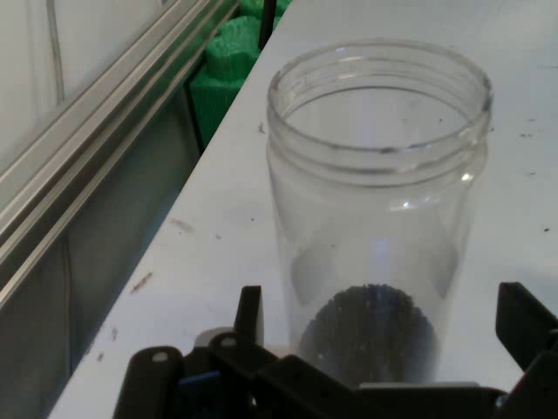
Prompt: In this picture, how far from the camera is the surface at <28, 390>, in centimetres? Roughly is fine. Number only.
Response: 57

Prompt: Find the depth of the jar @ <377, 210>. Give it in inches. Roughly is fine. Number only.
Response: 6

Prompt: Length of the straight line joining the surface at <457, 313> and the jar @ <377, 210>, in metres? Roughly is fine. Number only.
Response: 0.19

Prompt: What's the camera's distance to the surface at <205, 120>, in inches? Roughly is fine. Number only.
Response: 30

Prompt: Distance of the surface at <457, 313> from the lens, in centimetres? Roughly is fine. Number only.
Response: 30

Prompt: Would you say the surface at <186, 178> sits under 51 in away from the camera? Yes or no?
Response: yes

